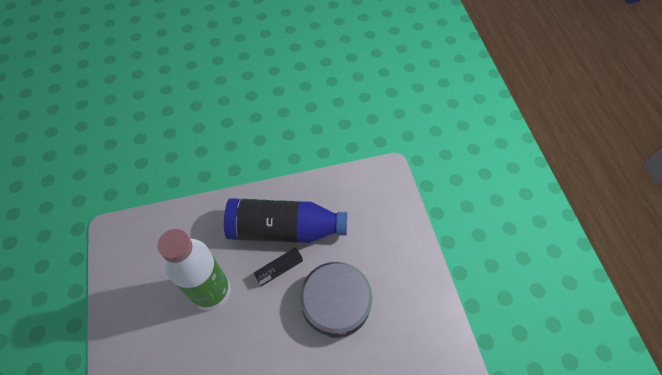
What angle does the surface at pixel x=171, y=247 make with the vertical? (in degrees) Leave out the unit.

90

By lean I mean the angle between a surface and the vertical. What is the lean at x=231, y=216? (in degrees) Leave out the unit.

74

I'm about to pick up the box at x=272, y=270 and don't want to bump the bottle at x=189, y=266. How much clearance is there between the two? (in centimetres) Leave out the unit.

3.3

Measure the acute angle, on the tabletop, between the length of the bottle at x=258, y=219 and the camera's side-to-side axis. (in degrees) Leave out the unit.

3

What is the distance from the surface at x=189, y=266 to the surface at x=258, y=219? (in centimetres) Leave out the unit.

12.9

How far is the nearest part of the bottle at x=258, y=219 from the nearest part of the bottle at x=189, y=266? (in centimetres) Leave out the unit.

3.8

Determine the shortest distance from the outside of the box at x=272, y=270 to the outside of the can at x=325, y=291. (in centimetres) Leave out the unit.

2.6

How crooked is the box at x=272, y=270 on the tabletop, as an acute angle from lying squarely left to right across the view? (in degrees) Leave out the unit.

33

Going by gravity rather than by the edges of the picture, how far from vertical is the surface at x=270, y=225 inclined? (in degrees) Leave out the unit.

53

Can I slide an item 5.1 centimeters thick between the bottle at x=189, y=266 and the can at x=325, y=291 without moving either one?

yep

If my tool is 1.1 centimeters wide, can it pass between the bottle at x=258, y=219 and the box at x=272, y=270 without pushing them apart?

nope

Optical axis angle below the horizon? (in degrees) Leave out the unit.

61

